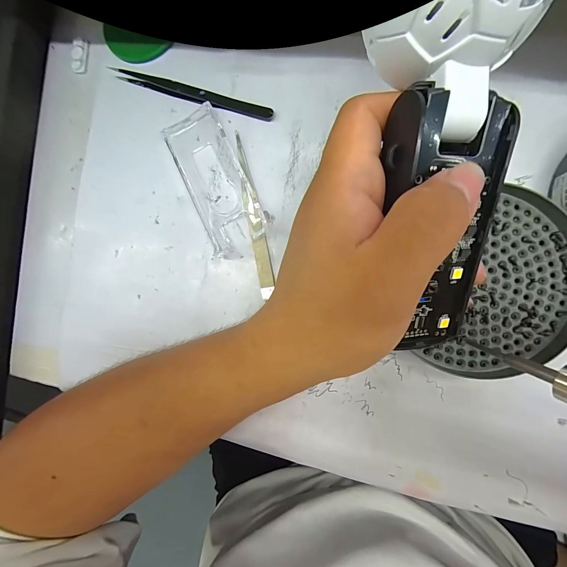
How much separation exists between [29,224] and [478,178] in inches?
12.59

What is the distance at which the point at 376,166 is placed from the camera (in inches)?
4.26

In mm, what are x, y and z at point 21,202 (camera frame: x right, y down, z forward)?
(-220, -68, 234)

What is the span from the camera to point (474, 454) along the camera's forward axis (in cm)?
17.9

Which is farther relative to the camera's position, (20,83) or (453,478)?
(20,83)

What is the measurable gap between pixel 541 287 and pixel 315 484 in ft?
0.951

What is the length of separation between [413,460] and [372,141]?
0.646 feet

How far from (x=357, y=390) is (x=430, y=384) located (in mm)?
48

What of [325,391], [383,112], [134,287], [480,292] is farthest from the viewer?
[134,287]

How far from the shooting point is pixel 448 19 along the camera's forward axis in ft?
0.292

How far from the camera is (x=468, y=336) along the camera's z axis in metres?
0.172

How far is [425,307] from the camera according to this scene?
5.10 inches

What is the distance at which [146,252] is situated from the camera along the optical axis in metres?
0.218

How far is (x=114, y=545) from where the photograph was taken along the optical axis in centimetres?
19.4

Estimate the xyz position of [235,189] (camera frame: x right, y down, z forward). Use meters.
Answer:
(-0.036, -0.070, 0.207)

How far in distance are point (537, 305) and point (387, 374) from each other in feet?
0.319

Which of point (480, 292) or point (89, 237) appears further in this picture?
point (89, 237)

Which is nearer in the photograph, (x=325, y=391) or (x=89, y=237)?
(x=325, y=391)

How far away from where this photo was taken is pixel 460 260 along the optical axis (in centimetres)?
12.4

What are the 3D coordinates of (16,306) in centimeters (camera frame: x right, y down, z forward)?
(-22.7, 1.9, 23.6)

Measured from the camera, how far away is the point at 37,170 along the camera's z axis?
238 millimetres

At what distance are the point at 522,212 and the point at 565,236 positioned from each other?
0.026 metres

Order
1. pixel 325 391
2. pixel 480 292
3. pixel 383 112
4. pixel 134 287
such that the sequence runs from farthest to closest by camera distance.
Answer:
1. pixel 134 287
2. pixel 325 391
3. pixel 480 292
4. pixel 383 112
